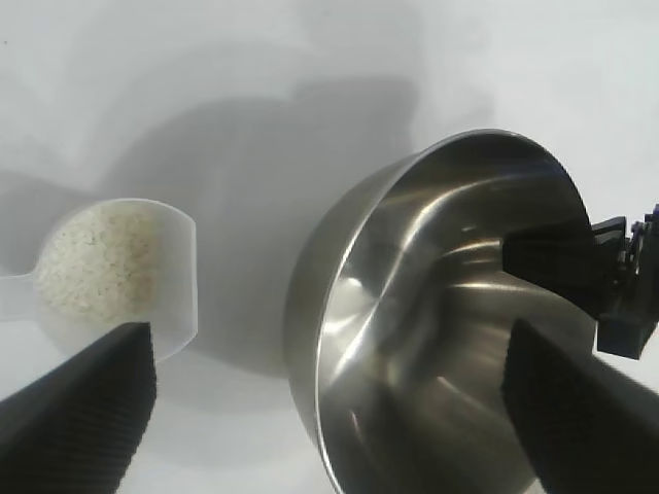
0.1m: is the surface at (65, 233) farther than that from the camera?
A: Yes
B: No
Answer: A
Tell me the distance from the viewpoint to the surface at (175, 98).
A: 0.625m
B: 0.882m
C: 0.442m
D: 0.313m
Answer: D
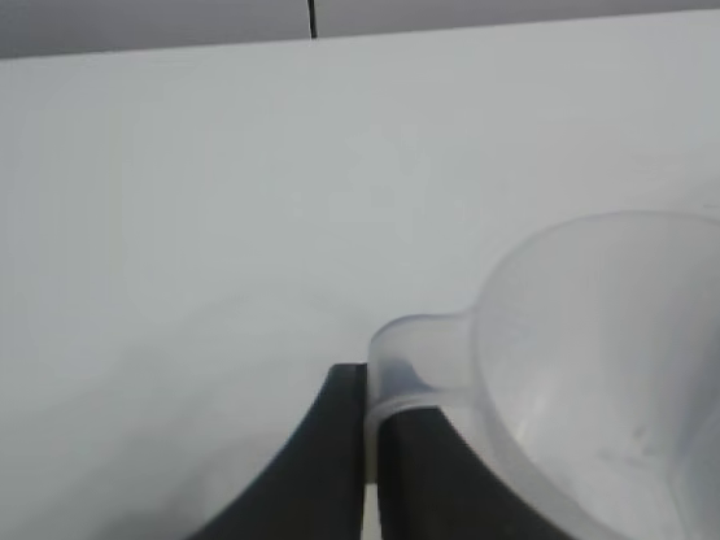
0.11m: is the surface at (216, 416) farther than that from the camera?
A: Yes
B: No
Answer: A
Tell me the distance from the viewpoint to the surface at (331, 191).
A: 1.091m
B: 0.301m
C: 0.573m
Answer: B
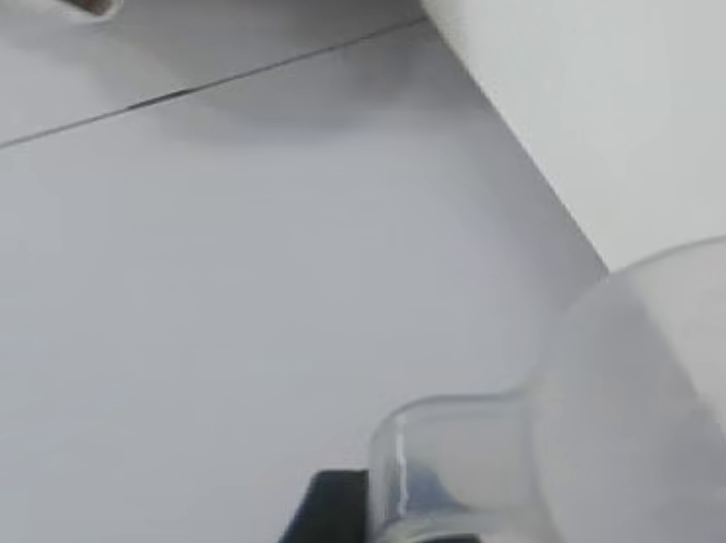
1.7m: is the surface at (528, 230) farther than that from the camera?
A: Yes
B: No
Answer: B
Tell me the distance from the viewpoint to the surface at (348, 48).
A: 0.399m
B: 0.811m
Answer: B
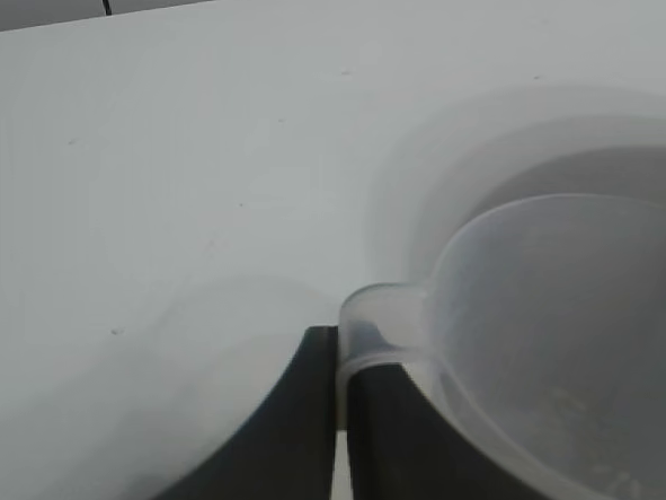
0.1m: is the surface at (198, 354) farther than that from the camera?
A: Yes
B: No
Answer: A
Tell me the distance from the viewpoint to the surface at (59, 341).
A: 0.218m
B: 0.102m
Answer: A
